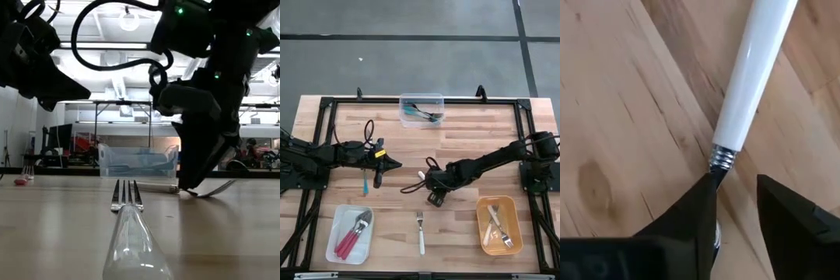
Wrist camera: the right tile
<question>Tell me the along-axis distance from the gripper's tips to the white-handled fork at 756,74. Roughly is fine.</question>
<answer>0.01m</answer>
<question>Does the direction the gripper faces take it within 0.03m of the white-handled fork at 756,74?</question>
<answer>Nope</answer>
